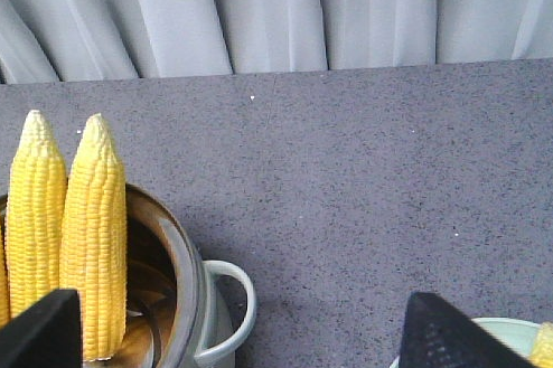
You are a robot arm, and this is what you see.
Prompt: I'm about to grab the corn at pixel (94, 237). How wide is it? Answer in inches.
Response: Best guess: 1.8 inches.

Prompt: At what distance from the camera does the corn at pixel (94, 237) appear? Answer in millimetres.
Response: That's 396 millimetres.

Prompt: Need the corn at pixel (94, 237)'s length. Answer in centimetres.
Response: 17.7 centimetres or so.

